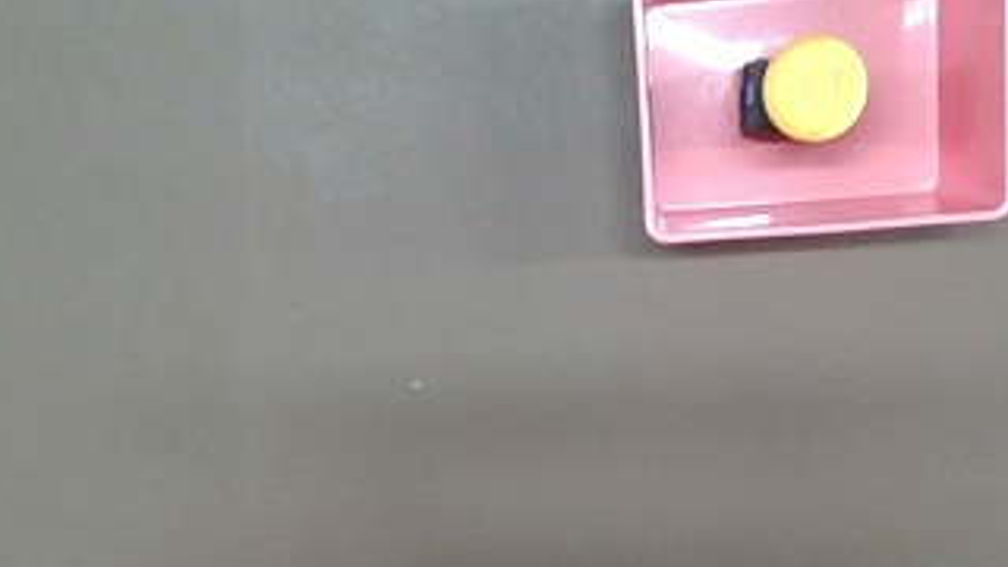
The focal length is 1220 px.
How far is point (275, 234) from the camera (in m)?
0.553
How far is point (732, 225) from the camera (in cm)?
51.6
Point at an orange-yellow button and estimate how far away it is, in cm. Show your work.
Position in the image: (817, 86)
Edge pixels: (803, 39), (803, 143)
Size in the image = 143 − 39 = 104 px
Physical size ≈ 3.8 cm
Depth = focal length × physical size ÷ size in the image = 1220 × 3.8 ÷ 104 = 44.6 cm
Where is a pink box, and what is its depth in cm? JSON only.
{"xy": [974, 86], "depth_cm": 49.5}
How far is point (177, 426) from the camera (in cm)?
57.2
